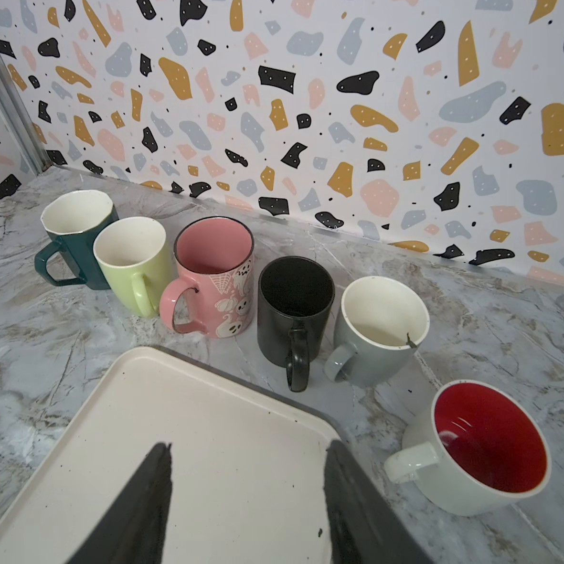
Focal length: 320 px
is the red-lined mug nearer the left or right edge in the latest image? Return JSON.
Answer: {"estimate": "right"}
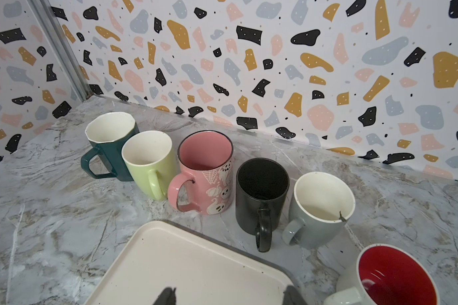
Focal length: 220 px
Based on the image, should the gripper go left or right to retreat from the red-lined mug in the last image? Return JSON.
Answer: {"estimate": "left"}
